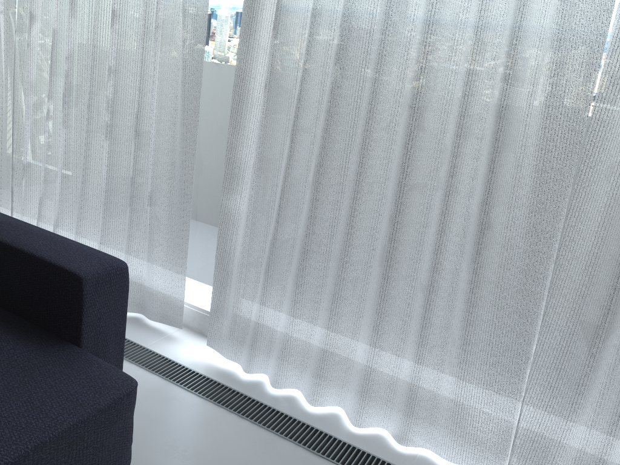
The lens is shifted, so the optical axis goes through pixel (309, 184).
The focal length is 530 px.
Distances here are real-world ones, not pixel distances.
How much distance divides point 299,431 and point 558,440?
0.76 m

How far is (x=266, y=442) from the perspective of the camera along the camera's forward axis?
5.39 ft

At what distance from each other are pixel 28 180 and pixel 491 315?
212 centimetres

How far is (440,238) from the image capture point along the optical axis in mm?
1568

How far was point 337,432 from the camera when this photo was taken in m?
1.74

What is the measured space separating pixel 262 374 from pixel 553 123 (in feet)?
4.39

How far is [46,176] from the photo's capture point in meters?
2.47

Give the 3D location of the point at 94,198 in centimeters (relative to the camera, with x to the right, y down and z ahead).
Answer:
(-95, 6, 237)

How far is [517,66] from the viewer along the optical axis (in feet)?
4.61

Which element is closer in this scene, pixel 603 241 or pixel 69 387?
pixel 69 387

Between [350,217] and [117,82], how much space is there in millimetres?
1150

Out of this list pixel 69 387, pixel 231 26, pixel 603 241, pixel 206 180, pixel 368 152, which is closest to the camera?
pixel 69 387

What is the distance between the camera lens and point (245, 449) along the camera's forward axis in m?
1.60

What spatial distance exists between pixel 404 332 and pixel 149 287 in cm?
110

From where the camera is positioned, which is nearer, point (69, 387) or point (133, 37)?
point (69, 387)

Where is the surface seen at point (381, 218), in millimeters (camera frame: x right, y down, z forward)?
(228, 107, 1702)

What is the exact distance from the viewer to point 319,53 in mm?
1723

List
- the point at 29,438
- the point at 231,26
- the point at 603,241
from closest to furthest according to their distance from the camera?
the point at 29,438, the point at 603,241, the point at 231,26

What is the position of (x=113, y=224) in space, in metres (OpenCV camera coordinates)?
(-0.85, 0.17, 2.30)

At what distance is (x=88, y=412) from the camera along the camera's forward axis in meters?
1.22

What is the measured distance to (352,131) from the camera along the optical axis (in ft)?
5.59

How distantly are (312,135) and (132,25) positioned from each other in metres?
0.94
